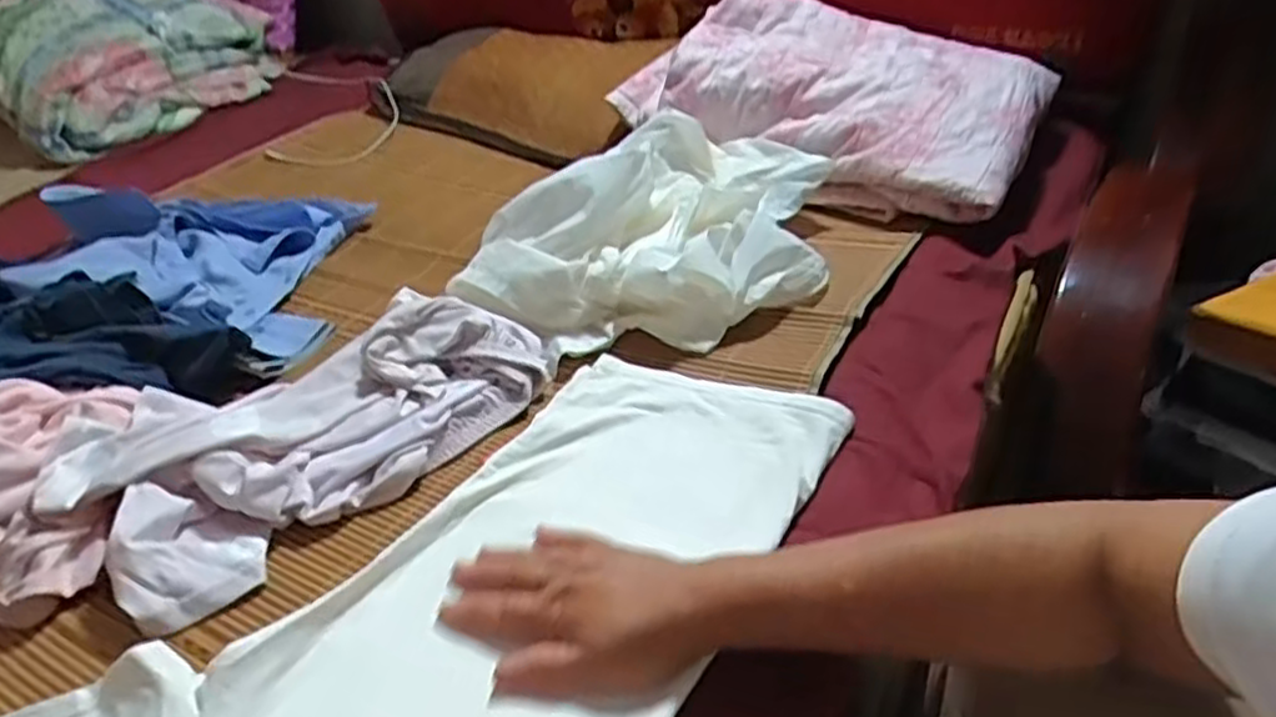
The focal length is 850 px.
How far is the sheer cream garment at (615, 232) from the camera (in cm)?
87.0
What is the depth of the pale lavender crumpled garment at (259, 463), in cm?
69.5
